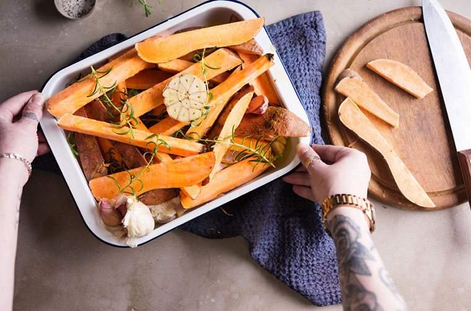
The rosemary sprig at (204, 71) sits eight hundred forty-seven millimetres from the camera.
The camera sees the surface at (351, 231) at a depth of eight hundred twenty-one millimetres.
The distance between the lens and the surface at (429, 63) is one thousand thirty millimetres.
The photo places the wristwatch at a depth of eight hundred thirty-five millimetres.
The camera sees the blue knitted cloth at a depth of one thousand two millimetres.
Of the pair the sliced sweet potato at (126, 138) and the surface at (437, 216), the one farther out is the surface at (437, 216).
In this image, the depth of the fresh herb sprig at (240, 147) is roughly eight hundred seventy-six millimetres.
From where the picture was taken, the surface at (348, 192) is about eight hundred forty-five millimetres away.
